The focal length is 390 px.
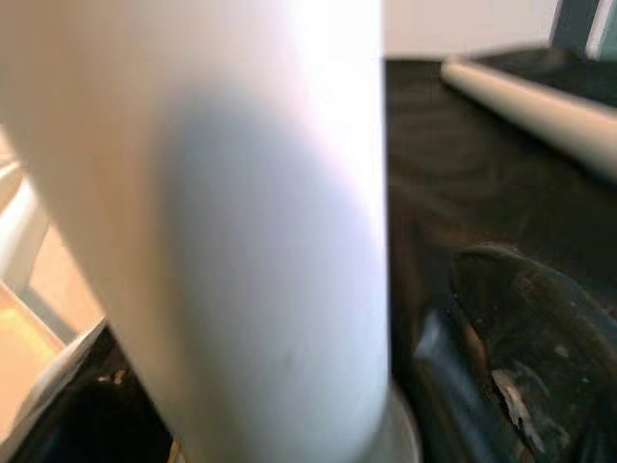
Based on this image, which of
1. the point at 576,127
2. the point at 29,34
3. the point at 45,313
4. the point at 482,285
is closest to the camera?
the point at 29,34

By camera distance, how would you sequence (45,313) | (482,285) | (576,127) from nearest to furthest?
(482,285), (45,313), (576,127)

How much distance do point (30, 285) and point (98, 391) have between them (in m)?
0.17

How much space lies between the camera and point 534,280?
6.9cm

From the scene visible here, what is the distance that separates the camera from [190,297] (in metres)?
0.05

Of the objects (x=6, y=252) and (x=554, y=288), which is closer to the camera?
(x=554, y=288)

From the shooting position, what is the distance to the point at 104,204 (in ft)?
0.14

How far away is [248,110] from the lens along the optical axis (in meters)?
0.04

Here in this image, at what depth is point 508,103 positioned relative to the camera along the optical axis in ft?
1.02

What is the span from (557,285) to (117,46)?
0.07 meters

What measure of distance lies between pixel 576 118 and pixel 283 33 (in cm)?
27.7

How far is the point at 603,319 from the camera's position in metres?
0.06

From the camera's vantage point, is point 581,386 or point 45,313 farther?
point 45,313

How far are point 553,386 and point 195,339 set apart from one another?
56 mm

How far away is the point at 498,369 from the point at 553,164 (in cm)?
23.7

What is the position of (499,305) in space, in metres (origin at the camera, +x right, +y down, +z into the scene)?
(0.038, 0.015, 0.076)

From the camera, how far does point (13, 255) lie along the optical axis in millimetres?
208

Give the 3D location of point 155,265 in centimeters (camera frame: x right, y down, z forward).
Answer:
(-1.8, 0.5, 4.7)

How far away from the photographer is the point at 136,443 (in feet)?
0.21

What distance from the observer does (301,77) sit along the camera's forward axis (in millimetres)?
41

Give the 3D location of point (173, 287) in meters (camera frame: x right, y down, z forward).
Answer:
(-0.017, 0.008, 0.048)
